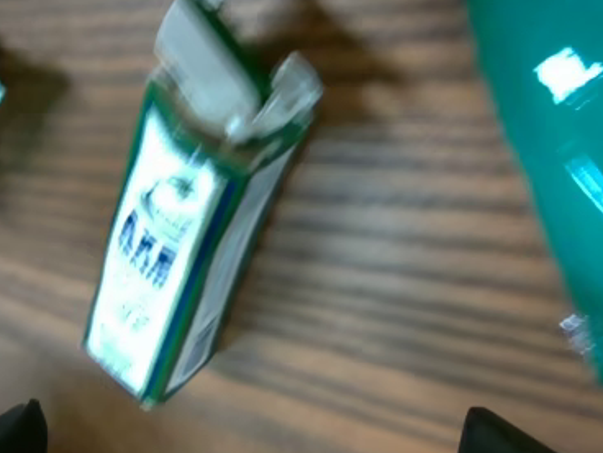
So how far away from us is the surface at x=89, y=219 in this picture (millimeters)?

It's about 167 millimeters away.

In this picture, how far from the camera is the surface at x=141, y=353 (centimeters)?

Somewhere near 13.1 centimeters.

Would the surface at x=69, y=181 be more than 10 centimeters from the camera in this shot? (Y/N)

Y

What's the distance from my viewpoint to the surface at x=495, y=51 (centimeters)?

8.7 centimeters from the camera.

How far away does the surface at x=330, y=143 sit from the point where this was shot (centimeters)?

The surface at x=330, y=143 sits about 11.9 centimeters away.

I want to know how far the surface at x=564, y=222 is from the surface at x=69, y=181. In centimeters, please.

Approximately 13.8 centimeters.

